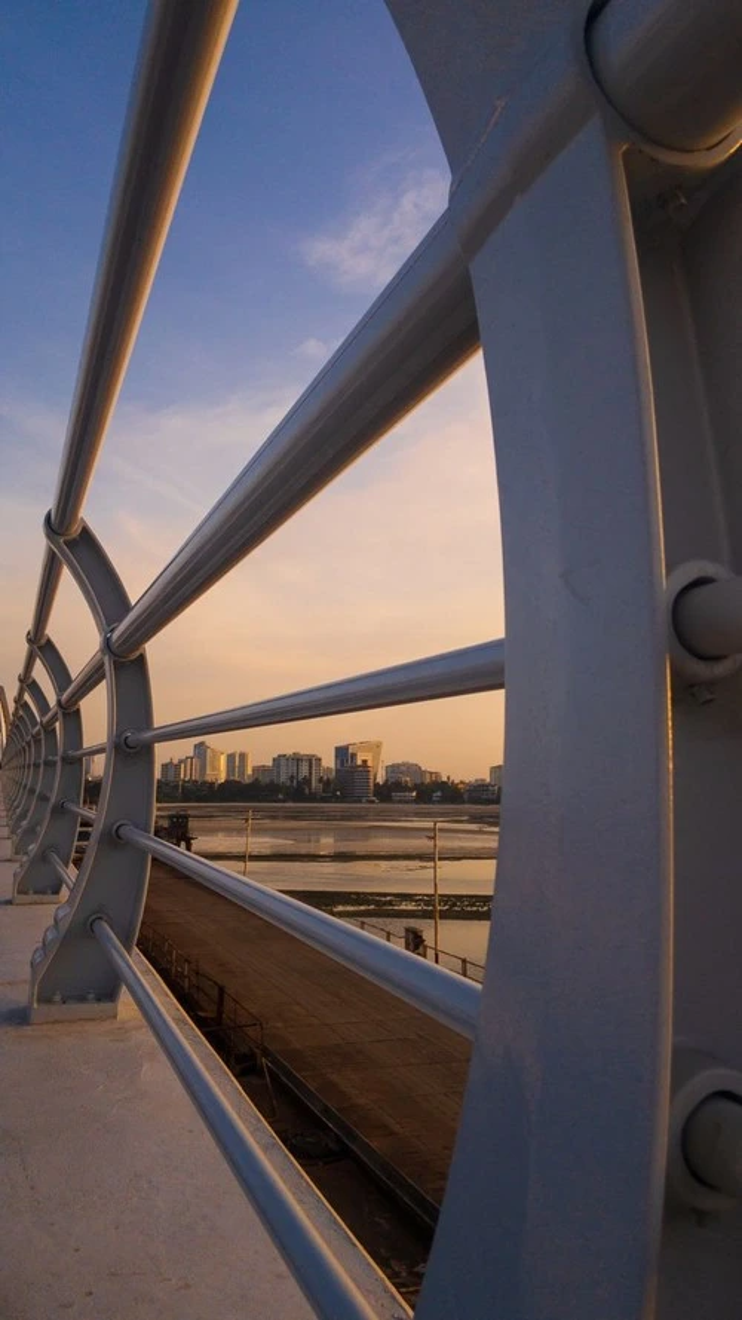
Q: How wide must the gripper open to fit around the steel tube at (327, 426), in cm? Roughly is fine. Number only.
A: 8
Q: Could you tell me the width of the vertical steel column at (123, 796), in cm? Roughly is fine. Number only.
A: 23
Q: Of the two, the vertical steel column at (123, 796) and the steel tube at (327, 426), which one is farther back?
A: vertical steel column
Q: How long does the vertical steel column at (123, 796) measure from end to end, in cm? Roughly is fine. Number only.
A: 106
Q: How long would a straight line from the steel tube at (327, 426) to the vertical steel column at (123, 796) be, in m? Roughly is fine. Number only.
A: 1.43
